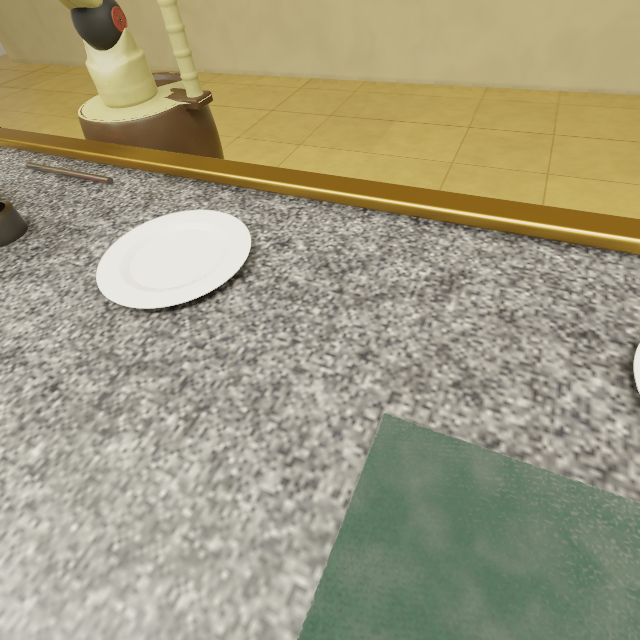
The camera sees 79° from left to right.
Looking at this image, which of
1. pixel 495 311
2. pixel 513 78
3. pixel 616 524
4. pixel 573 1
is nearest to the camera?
pixel 616 524

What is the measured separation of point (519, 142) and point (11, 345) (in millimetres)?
3226

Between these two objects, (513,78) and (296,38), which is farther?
(296,38)

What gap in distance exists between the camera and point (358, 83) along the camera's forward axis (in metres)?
3.951

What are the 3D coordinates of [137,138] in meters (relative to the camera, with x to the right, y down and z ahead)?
(-0.505, -0.502, 1.073)

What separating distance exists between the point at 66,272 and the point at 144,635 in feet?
2.008

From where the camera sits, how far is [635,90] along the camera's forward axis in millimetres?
3170

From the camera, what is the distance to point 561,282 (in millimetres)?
594

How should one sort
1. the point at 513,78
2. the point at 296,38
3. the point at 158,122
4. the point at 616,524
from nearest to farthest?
1. the point at 616,524
2. the point at 158,122
3. the point at 513,78
4. the point at 296,38

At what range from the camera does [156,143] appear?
1094mm

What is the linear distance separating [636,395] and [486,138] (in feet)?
9.755

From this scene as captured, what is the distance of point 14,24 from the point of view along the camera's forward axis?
5.379 meters

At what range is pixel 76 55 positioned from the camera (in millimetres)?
5307

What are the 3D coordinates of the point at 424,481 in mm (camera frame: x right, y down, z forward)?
(110, 170, 409)

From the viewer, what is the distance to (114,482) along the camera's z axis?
445 mm

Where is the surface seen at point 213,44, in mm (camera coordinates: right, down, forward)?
(-1205, -3117, 4388)

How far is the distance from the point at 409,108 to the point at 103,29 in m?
2.997

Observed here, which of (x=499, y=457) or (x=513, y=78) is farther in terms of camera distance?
(x=513, y=78)

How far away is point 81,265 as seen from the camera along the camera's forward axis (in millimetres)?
731

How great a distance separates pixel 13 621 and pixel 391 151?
10.104 ft

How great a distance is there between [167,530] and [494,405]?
15.49 inches

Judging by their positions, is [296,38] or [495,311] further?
[296,38]

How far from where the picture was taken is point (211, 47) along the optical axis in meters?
4.422
